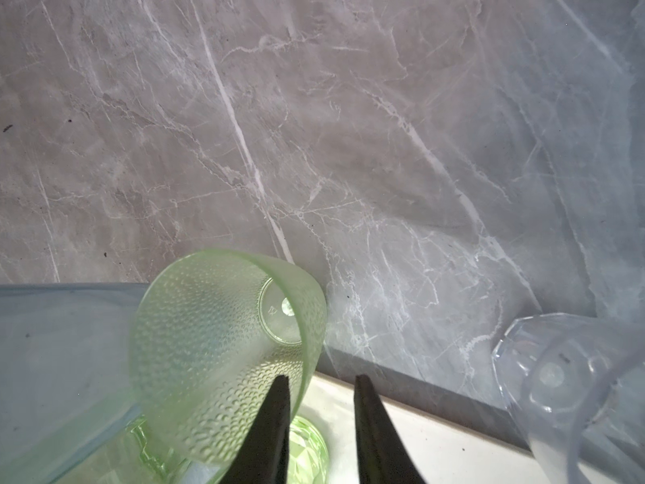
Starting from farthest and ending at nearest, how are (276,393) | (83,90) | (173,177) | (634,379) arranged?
(83,90)
(173,177)
(634,379)
(276,393)

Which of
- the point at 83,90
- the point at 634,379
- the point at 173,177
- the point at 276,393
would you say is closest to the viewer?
the point at 276,393

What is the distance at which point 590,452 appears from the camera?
161 millimetres

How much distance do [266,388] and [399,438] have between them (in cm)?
10.2

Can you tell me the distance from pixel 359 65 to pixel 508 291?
0.181 metres

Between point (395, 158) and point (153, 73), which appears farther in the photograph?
point (153, 73)

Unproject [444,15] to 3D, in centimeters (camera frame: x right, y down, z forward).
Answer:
(8.7, -15.1, 18.8)

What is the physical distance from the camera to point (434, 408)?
0.589 feet

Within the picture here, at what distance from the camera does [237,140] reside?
0.218m

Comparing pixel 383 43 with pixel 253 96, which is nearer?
pixel 383 43

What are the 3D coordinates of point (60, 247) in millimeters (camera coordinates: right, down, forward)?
(-240, 4, 252)

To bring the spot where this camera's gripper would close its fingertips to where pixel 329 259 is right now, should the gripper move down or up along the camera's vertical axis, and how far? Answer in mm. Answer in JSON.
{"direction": "up", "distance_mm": 36}

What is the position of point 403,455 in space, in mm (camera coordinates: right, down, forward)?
(19, 46, 64)

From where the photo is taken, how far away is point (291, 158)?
0.208m

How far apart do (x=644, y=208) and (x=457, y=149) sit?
0.364 ft

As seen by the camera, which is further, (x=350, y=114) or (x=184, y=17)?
(x=184, y=17)

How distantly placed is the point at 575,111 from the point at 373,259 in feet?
0.512

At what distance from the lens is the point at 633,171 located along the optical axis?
0.161 m

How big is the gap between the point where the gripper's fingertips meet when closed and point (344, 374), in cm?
10.6

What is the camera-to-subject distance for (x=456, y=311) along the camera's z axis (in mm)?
179

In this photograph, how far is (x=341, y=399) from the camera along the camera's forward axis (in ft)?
0.619

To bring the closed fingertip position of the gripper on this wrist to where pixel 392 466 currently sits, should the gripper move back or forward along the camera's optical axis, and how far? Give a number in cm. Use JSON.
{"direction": "back", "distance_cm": 3.5}

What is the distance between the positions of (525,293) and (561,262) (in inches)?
1.10

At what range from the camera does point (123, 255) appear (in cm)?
23.7

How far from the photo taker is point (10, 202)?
0.268 m

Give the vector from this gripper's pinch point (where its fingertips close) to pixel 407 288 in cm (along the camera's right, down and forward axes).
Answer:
(5.8, -1.8, 9.0)
